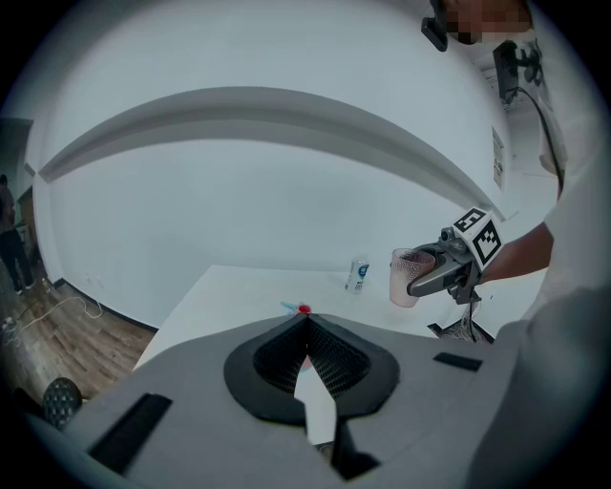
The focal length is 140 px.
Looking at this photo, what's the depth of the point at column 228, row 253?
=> 65.6 cm.
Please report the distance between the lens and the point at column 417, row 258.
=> 23.9 cm.
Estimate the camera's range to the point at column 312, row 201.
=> 64.8 cm.
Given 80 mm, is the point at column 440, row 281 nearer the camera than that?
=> No.
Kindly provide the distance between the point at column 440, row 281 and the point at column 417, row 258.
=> 7.6 cm.
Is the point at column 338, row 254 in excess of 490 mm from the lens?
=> Yes.
